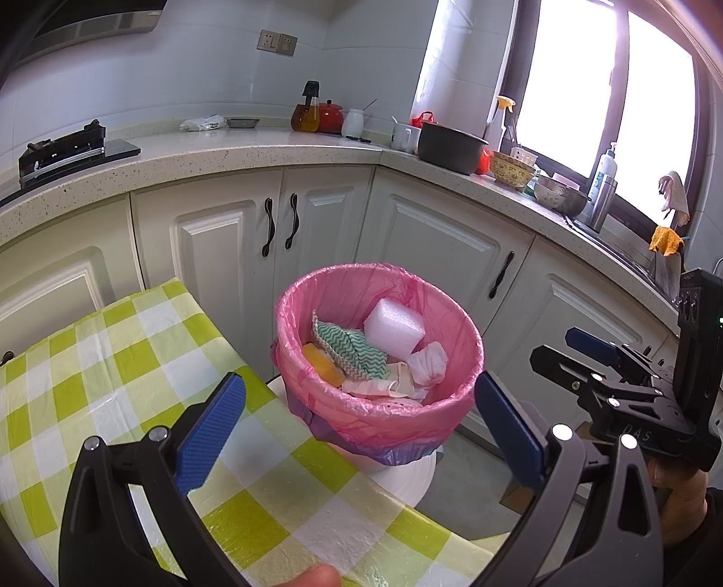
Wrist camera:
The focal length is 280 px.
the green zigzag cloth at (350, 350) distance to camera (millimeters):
358
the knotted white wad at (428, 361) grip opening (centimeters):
5.5
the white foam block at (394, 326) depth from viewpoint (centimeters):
35.3
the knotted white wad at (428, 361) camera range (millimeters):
360
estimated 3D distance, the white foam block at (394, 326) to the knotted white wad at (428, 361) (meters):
0.069
